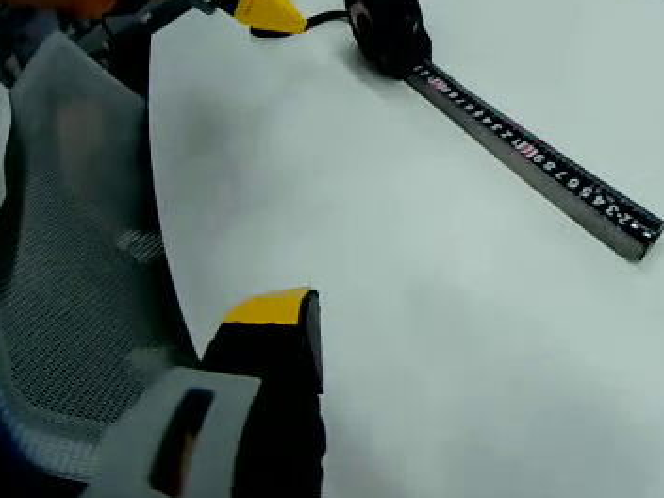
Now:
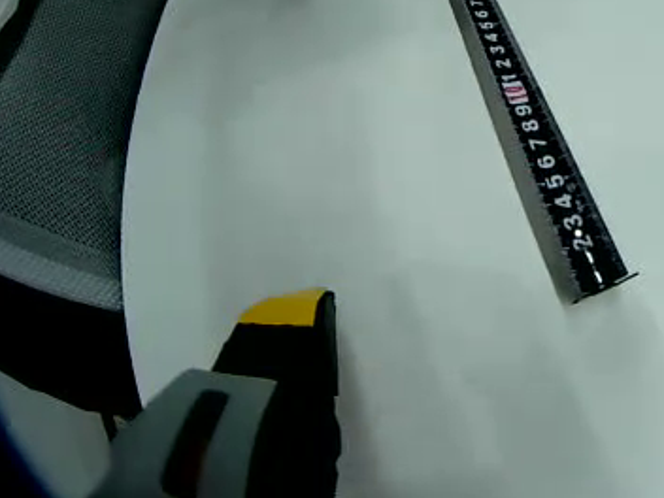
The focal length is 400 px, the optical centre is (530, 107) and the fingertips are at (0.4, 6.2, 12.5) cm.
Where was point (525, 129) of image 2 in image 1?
[548, 169]
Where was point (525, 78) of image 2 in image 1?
[527, 137]
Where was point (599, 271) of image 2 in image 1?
[646, 230]
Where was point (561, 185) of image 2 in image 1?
[591, 192]
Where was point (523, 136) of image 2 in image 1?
[551, 174]
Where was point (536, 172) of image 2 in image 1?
[572, 191]
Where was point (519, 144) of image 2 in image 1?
[552, 179]
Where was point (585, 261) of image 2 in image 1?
[633, 229]
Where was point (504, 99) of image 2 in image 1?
[524, 156]
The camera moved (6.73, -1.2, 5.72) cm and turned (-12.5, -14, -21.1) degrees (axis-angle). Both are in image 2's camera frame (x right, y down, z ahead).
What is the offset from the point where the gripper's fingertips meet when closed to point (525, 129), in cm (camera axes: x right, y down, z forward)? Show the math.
Same point in image 1: (548, 169)
Lens distortion: small
With the camera's turn undone = (548, 169) rotated by (12.5, 14, 21.1) degrees = (638, 104)
Shift in x = 638 - 525 = 113 px
Pixels from centre = 638 - 530 = 108 px
Depth = (focal length × move right - pixels from centre × move ahead) / shift = (400 × 6.73 - 108 × 5.72) / 113 = (2692 - 617.76) / 113 = 2074.24 / 113 = 18.4 cm
Right of the camera = (x - centre x) × depth / focal length = (525 - 530) × 18.4 / 400 = -0.2 cm
Down from the camera = (y - centre y) × depth / focal length = (129 - 107) × 18.4 / 400 = 1.0 cm
Offset = (right, down, depth) - fingertips = (-0.2, 1.0, 18.4) - (0.4, 6.2, 12.5) = (-0.6, -5.2, 5.9) cm
Between the fingers? no
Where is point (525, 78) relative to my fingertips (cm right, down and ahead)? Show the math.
Same point in image 1: (527, 137)
Lens distortion: small
With the camera's turn undone = (527, 137) rotated by (12.5, 14, 21.1) degrees = (630, 66)
Shift in x = 630 - 525 = 105 px
Pixels from centre = 630 - 530 = 100 px
Depth = (focal length × move right - pixels from centre × move ahead) / shift = (400 × 6.73 - 100 × 5.72) / 105 = (2692 - 572) / 105 = 2120 / 105 = 20.2 cm
Right of the camera = (x - centre x) × depth / focal length = (525 - 530) × 20.2 / 400 = -0.3 cm
Down from the camera = (y - centre y) × depth / focal length = (78 - 107) × 20.2 / 400 = -1.5 cm
Offset = (right, down, depth) - fingertips = (-0.3, -1.5, 20.2) - (0.4, 6.2, 12.5) = (-0.7, -7.7, 7.7) cm
Between the fingers? no
